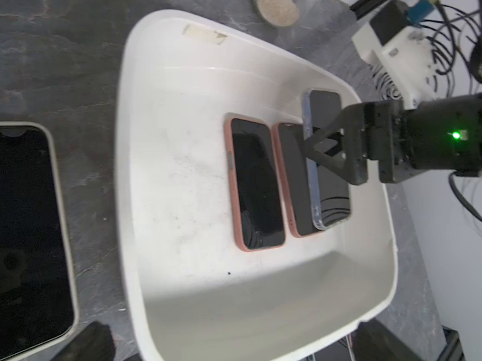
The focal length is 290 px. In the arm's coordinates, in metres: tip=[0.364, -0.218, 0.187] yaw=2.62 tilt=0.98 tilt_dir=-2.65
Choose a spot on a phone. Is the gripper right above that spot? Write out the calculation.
Phone: at (254, 184)
Going straight down, the gripper lands at: (127, 305)
Offset right in the image ≈ 0.160 m
Offset up in the image ≈ 0.108 m
Image right, in the arm's axes = (cos(yaw), sin(yaw)) = (cos(2.62), sin(2.62)) = (-0.867, 0.498)
Image up, in the arm's axes = (-sin(yaw), cos(yaw)) = (-0.498, -0.867)
Move = offset right × image right + offset up × image up = 0.160 × (-0.867, 0.498) + 0.108 × (-0.498, -0.867) = (-0.193, -0.014) m
Target = tip + move = (0.364, -0.218) + (-0.193, -0.014) = (0.171, -0.232) m
Length of the move = √((-0.193)² + (-0.014)²) = 0.194 m
Lined up (within 0.02 m)? 0.194 ≥ 0.02, so no
